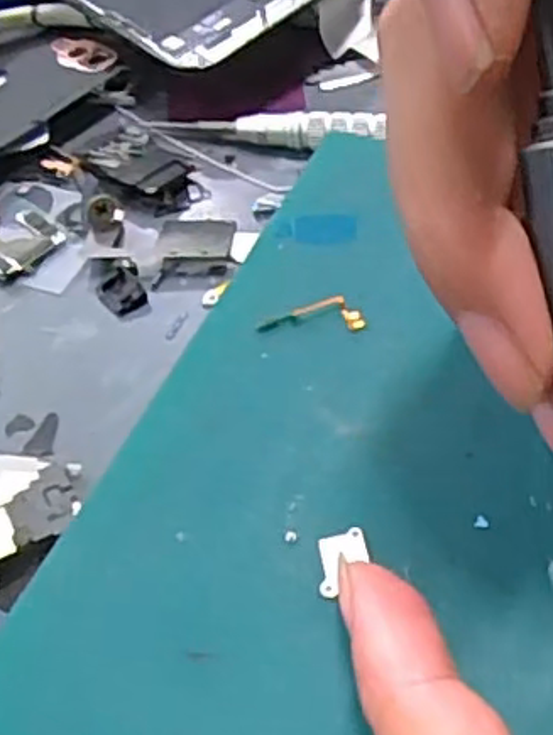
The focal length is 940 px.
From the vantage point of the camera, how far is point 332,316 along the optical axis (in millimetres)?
210

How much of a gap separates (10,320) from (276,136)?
0.09m

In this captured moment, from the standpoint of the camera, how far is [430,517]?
0.18 metres

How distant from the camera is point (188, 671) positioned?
0.17 m

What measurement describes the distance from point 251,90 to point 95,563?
16.6cm

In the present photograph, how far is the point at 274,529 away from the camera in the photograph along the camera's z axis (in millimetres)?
180

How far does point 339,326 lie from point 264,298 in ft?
0.06

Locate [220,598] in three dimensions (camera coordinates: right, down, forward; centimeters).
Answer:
(-1.0, 4.2, 17.3)

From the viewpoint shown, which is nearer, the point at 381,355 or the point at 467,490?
the point at 467,490

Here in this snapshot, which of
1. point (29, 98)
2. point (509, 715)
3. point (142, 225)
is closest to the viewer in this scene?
point (509, 715)

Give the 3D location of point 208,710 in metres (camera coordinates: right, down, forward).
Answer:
(-0.011, 0.058, 0.162)

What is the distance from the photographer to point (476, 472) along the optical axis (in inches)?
7.14

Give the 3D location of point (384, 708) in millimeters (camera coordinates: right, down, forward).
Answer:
(16, 50, 138)

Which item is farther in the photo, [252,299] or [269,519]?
[252,299]

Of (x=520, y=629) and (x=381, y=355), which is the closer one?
(x=520, y=629)

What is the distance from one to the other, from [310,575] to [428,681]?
1.59 inches

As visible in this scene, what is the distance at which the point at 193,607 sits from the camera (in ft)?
0.57

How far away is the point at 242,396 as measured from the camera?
20.1 centimetres

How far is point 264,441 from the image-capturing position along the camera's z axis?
19.3cm

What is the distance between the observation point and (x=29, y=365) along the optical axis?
23.6cm

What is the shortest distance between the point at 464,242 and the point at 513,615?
2.79 inches

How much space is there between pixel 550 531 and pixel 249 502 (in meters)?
0.06

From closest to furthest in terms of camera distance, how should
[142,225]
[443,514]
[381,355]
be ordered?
[443,514], [381,355], [142,225]
